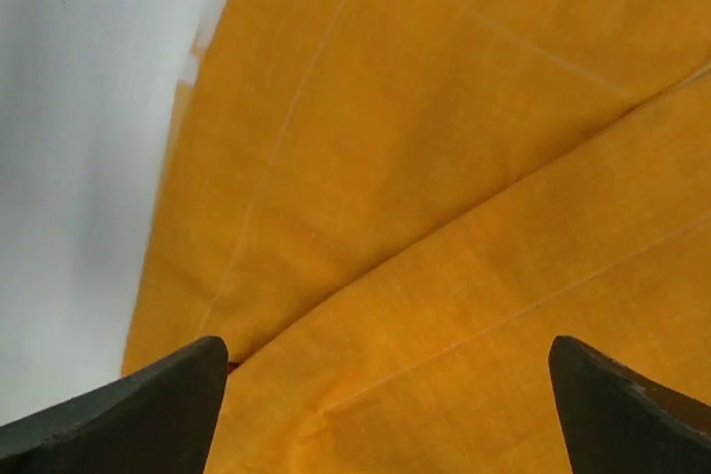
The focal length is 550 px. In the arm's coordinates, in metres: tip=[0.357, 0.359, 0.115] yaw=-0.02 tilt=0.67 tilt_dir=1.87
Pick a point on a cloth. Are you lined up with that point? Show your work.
Cloth: pixel (442, 236)
Where the gripper would land if it went straight down: (439, 267)
Gap right in the image ≈ 0.001 m
Gap up in the image ≈ 0.014 m
Image right, in the arm's axes = (cos(yaw), sin(yaw)) = (cos(-0.02), sin(-0.02)) = (1.000, -0.020)
Image up, in the arm's axes = (-sin(yaw), cos(yaw)) = (0.020, 1.000)
Move = gap right · image right + gap up · image up = 0.001 · (1.000, -0.020) + 0.014 · (0.020, 1.000) = (0.001, 0.014) m
New position = tip + move = (0.357, 0.359) + (0.001, 0.014) = (0.358, 0.373) m
Distance to move = √(0.001² + 0.014²) = 0.014 m
Lined up (within 0.02 m)? 0.014 < 0.02, so yes
